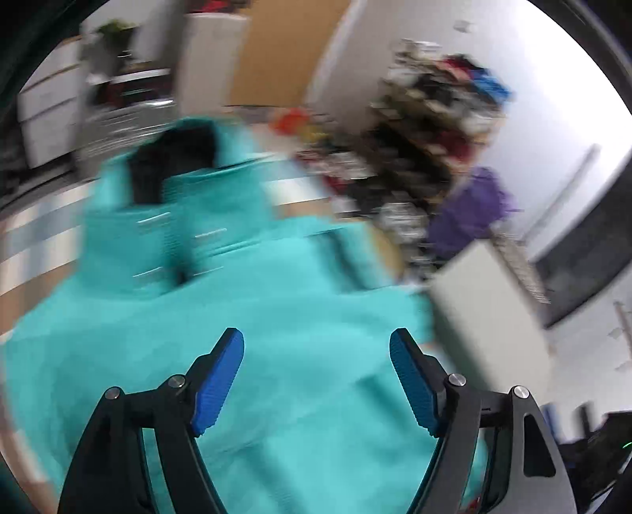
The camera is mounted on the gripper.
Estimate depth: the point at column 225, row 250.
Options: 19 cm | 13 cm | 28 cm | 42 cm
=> 28 cm
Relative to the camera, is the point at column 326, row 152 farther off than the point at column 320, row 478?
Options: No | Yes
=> Yes
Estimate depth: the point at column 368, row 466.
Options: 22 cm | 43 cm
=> 22 cm
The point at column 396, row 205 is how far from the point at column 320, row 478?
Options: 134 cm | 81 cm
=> 134 cm
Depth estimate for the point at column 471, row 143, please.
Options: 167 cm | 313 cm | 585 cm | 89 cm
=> 89 cm
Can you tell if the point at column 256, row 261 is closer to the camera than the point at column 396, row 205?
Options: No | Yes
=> Yes
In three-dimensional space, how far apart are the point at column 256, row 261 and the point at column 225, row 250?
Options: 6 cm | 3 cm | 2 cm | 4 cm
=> 4 cm
